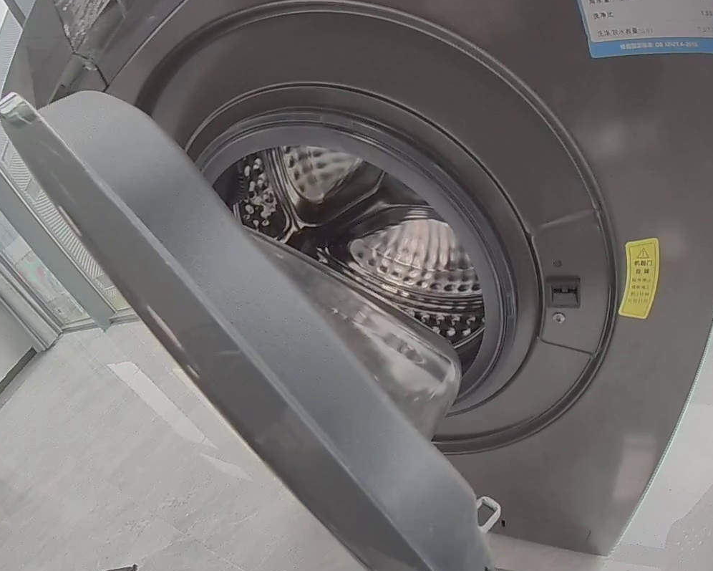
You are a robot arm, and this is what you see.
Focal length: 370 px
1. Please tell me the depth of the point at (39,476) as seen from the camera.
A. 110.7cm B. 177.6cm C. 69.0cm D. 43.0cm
A
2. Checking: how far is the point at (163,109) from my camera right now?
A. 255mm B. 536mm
A
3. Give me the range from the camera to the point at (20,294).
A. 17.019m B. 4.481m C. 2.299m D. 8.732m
C
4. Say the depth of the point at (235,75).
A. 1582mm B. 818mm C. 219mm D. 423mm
C
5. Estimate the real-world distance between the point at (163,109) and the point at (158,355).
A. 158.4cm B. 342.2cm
A
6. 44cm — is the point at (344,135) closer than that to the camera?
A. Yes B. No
A
